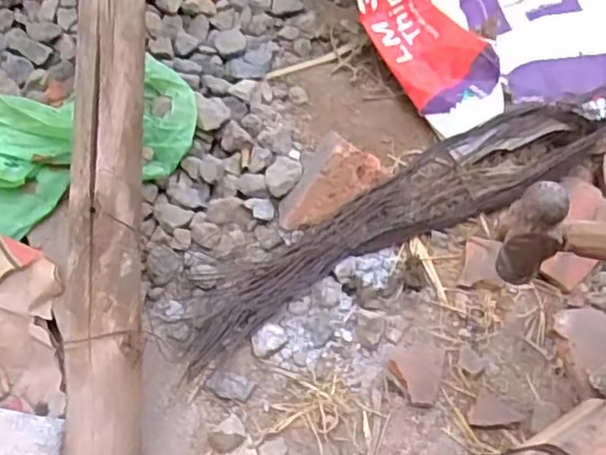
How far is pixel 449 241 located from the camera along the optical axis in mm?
592

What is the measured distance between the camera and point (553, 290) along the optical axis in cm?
57.3

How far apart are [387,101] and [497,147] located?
0.123 metres

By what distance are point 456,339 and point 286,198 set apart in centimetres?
19.6

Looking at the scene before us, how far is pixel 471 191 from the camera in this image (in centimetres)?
60.5

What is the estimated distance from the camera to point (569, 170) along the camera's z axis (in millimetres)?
645

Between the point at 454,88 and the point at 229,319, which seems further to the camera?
the point at 454,88

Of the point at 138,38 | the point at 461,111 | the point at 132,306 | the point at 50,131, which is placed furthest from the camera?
the point at 461,111

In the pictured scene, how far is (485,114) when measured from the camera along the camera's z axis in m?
0.621

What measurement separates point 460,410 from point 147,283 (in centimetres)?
28.1

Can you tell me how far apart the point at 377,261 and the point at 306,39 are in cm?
27.8

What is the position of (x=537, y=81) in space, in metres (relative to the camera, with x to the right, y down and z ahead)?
(0.228, -0.142, 0.633)

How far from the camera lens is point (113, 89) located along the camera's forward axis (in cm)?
48.2

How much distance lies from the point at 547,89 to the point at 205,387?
425 millimetres

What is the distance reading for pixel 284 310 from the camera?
21.51 inches

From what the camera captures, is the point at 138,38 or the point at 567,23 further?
the point at 567,23

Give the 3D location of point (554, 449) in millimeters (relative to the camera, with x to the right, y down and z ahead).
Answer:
(138, 122, 352)

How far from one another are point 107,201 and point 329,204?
0.653ft

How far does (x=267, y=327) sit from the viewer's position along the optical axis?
53.5cm

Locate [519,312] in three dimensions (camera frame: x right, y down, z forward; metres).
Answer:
(0.190, 0.074, 0.563)

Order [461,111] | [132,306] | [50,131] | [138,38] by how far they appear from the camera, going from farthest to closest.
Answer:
[461,111], [50,131], [138,38], [132,306]

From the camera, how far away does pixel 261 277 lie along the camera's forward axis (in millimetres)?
532

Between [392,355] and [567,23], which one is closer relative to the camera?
[392,355]
